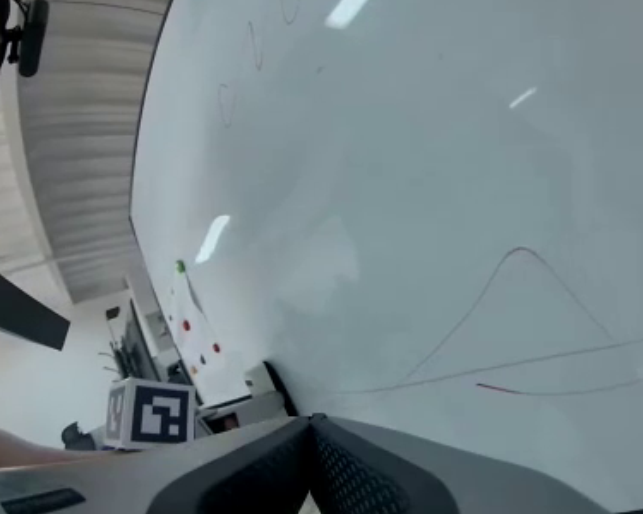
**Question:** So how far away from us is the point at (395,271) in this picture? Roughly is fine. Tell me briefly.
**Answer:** The point at (395,271) lies at roughly 0.20 m from the camera.

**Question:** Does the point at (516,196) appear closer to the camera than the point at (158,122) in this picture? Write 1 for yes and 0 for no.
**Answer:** 1

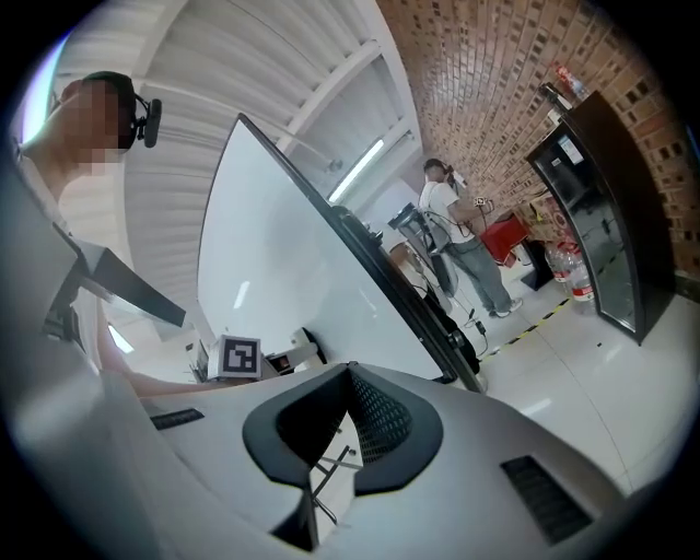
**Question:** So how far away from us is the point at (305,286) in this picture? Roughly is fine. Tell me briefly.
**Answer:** The point at (305,286) lies at roughly 0.36 m from the camera.

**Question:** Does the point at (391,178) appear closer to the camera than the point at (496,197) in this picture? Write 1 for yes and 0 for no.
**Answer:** 0

